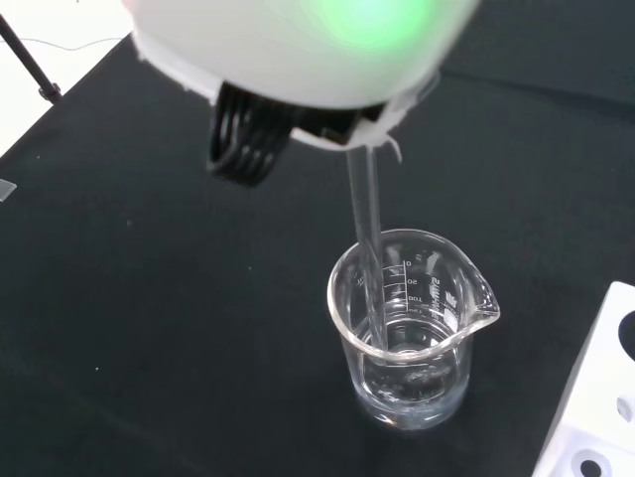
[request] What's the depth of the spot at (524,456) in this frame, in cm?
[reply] 31.5
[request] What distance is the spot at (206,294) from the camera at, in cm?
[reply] 40.4
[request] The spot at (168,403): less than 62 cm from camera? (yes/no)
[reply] yes
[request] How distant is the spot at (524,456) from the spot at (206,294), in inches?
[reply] 8.5
